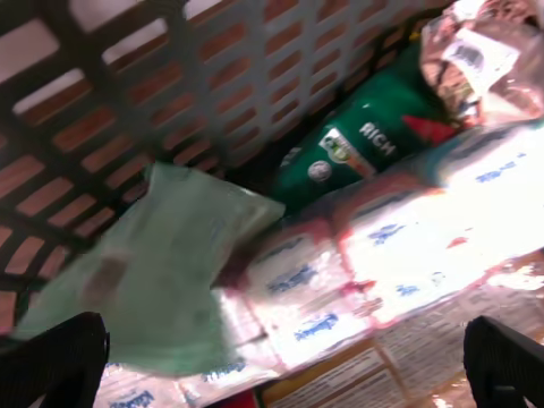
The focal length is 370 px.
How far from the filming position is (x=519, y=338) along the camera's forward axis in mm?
74

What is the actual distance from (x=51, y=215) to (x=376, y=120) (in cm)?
18.8

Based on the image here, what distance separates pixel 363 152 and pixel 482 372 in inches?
6.13

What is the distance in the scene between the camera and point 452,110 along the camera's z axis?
0.698 ft

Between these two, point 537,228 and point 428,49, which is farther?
point 428,49

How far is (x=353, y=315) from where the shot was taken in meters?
0.163

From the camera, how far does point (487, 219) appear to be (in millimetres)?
156

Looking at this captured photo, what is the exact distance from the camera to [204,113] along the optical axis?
7.75 inches

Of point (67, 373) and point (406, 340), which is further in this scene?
point (406, 340)

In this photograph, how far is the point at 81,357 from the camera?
8.7 cm

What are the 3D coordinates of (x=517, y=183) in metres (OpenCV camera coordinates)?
(0.105, -0.009, 0.153)

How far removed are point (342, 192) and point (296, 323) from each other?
0.235 ft

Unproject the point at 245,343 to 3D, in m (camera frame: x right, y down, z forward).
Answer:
(-0.012, 0.065, 0.170)

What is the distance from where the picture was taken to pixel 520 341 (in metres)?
0.073

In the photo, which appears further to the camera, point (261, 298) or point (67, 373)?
point (261, 298)

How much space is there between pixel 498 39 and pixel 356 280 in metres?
0.179

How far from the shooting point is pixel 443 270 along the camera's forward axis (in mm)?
161

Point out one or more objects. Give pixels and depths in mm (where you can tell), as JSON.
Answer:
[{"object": "dark green bag", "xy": [356, 143], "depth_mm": 223}, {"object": "pale green soft pouch", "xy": [152, 282]}]
